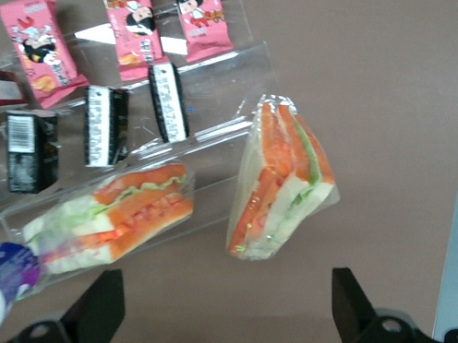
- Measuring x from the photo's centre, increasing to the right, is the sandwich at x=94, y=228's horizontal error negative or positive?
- negative
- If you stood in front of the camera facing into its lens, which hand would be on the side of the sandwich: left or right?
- right
